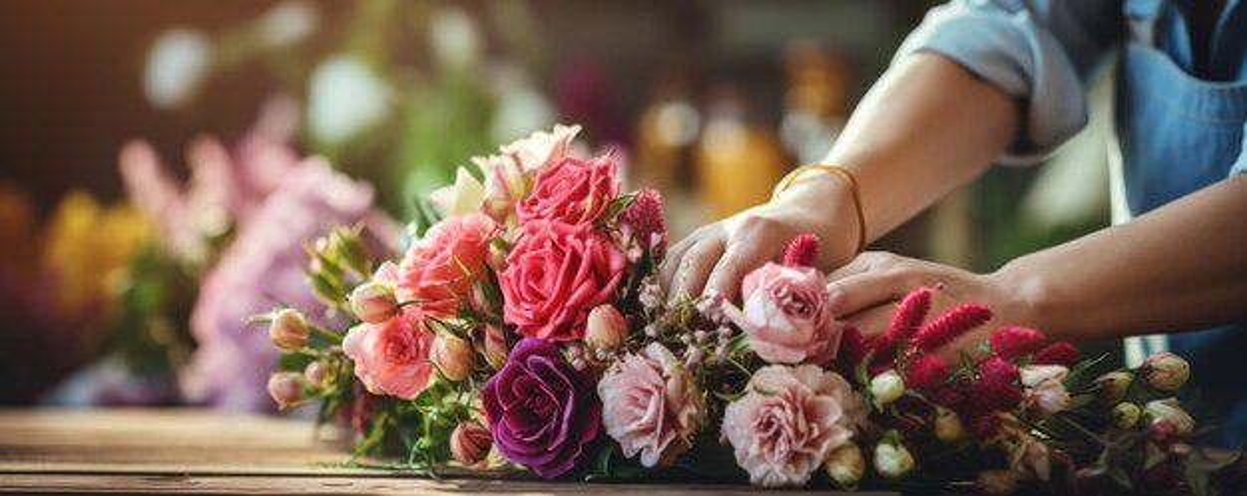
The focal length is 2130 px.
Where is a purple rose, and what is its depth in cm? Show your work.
Location: (540, 409)
Edge pixels: (522, 339), (558, 475)
Apparent size = √((558 − 522)² + (475 − 339)²) = 141 px
Physical size ≈ 7.9 cm
Distance from the camera = focal length × physical size / apparent size = 2130 × 7.9 / 141 = 119.3 cm
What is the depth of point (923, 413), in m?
1.162
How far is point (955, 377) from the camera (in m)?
1.164
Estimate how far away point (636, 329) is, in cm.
122.0
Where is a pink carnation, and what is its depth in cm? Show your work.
Location: (791, 423)
Edge pixels: (736, 457), (851, 387)
Apparent size = √((851 − 736)² + (457 − 387)²) = 135 px
Physical size ≈ 7.2 cm
Distance from the camera = focal length × physical size / apparent size = 2130 × 7.2 / 135 = 113.6 cm
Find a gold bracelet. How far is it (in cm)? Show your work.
Location: (851, 192)
Edge pixels: (797, 168), (865, 222)
Apparent size = √((865 − 797)² + (222 − 168)²) = 87 px
Physical size ≈ 5.7 cm
Distance from the camera = focal length × physical size / apparent size = 2130 × 5.7 / 87 = 139.6 cm
